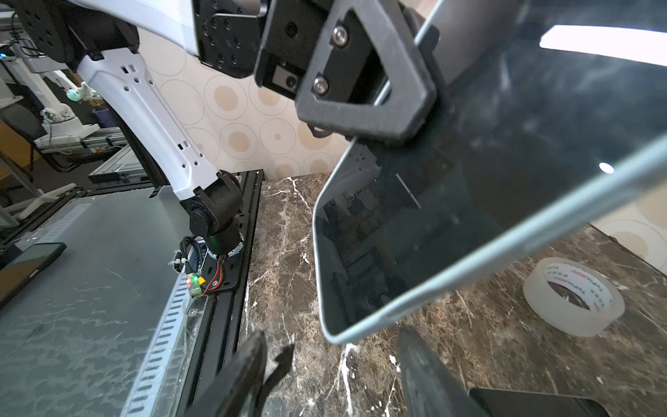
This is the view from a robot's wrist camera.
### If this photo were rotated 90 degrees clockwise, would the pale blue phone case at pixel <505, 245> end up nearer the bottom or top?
Bottom

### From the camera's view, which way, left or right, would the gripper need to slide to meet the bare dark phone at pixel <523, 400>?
Right

